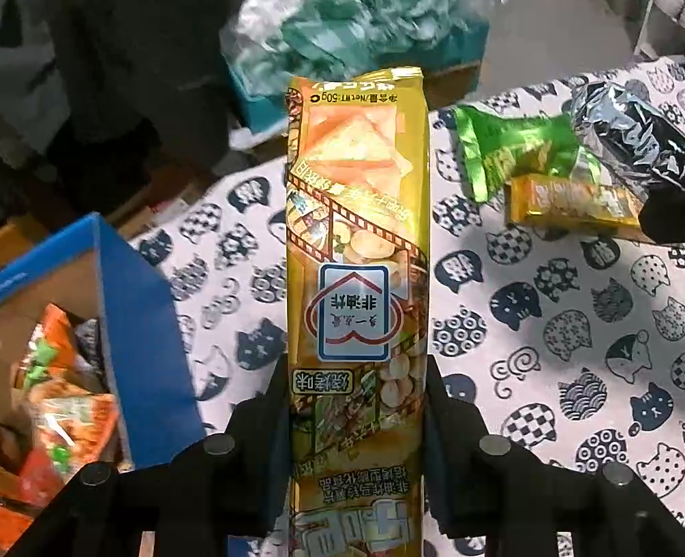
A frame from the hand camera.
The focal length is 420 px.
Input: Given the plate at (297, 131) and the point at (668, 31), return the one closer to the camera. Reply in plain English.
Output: I can't spot any plate.
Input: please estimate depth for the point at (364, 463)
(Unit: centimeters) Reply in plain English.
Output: Looks like 9.3 centimetres.
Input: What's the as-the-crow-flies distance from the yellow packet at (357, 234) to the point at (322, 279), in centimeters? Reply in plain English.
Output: Close to 1.4 centimetres.
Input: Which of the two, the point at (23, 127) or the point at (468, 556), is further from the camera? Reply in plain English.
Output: That's the point at (23, 127).
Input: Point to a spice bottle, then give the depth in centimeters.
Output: The camera can't see the spice bottle from here.
